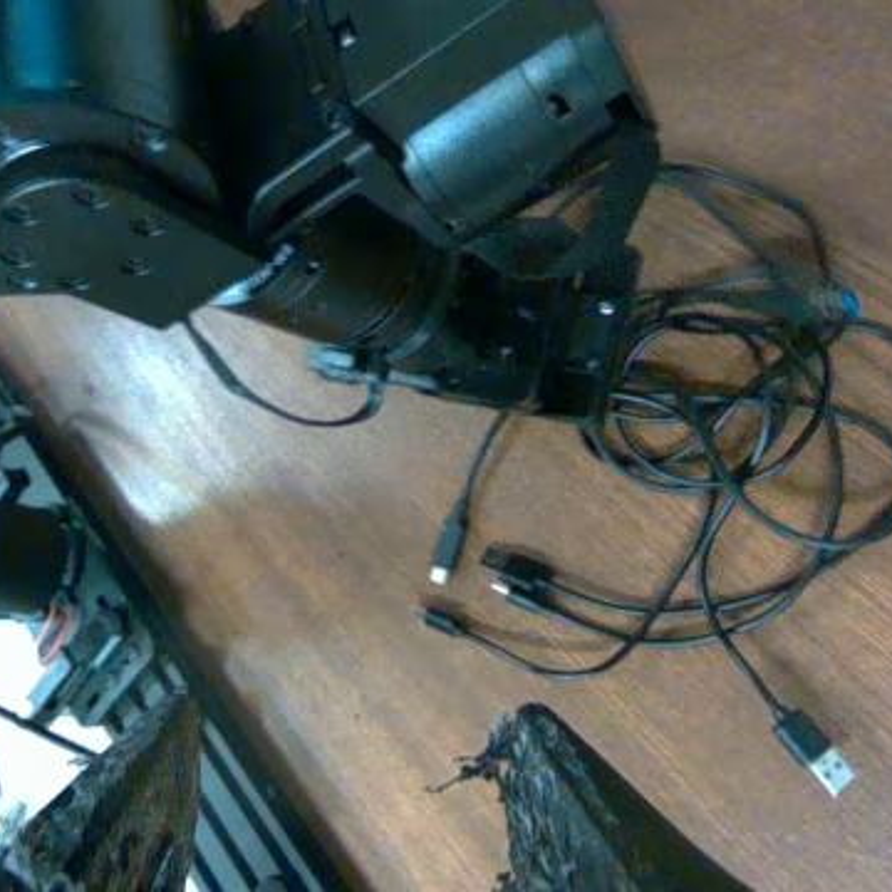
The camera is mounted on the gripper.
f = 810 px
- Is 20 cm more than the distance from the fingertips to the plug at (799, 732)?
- No
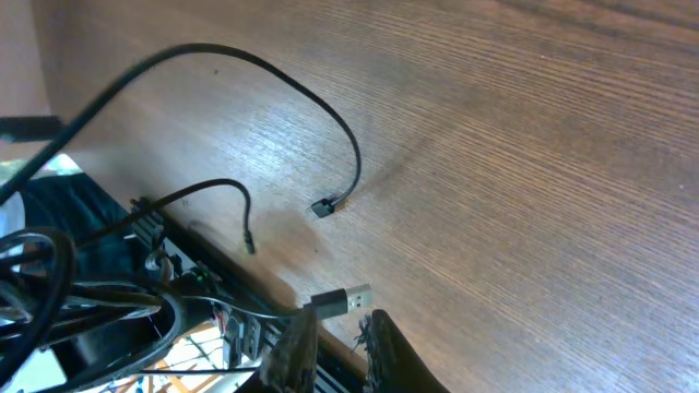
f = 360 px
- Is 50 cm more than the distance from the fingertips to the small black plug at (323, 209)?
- Yes
